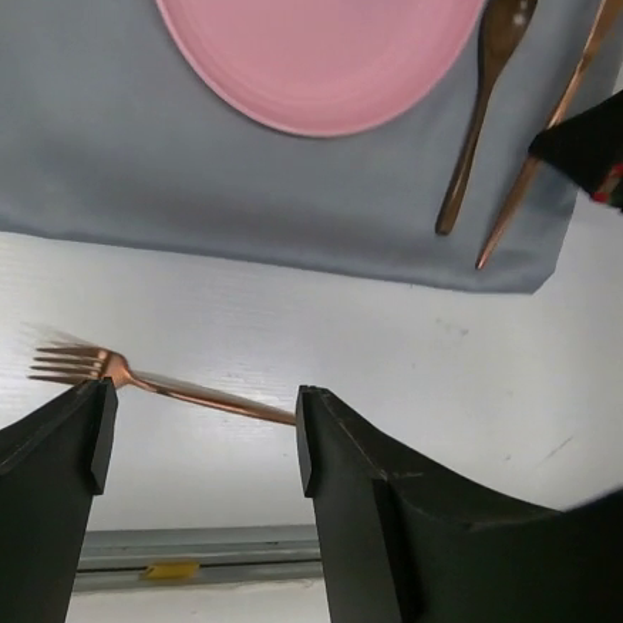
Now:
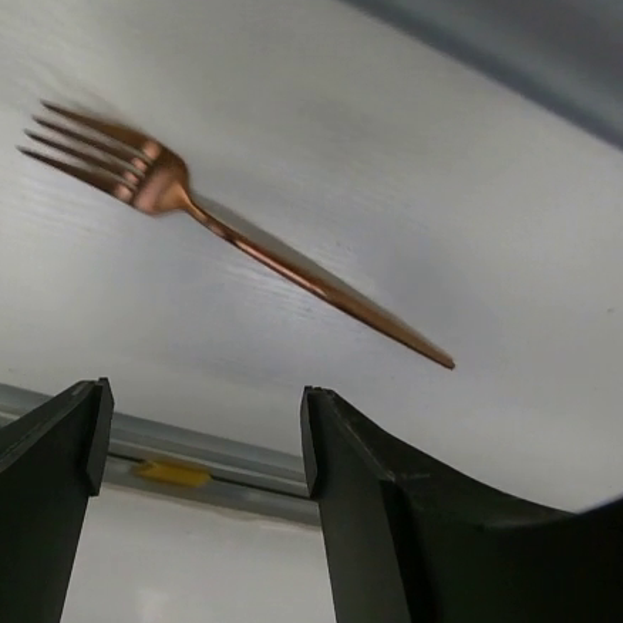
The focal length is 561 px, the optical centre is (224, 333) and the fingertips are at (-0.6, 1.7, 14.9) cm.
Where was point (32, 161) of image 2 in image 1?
[34, 381]
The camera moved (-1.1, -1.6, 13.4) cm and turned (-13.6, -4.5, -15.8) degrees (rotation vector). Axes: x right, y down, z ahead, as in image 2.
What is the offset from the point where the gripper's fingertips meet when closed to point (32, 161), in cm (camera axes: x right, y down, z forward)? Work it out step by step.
Match in image 1: (34, 381)
Lens distortion: small
Corrected for the turn = (34, 381) rotated by (13.6, 4.5, 15.8) degrees = (91, 201)
Parallax in x = 91 - 32 = 59 px
Pixels from centre = 91 - 224 = -133 px
Depth = (focal length × move right - pixels from centre × move ahead) / parallax = (561 × (-1.1) - (-133) × 13.4) / 59 = (-617.1 - (-1782.2)) / 59 = 1165.1 / 59 = 19.7 cm
Right of the camera = (x - centre x) × depth / focal length = (32 - 224) × 19.7 / 561 = -6.7 cm
Down from the camera = (y - centre y) × depth / focal length = (161 - 333) × 19.7 / 561 = -6.0 cm
From the fingertips = (right, down, depth) - fingertips = (-6.7, -6.0, 19.7) - (-0.6, 1.7, 14.9) = (-6.1, -7.7, 4.8) cm
Would closing now pinch that exact spot? no
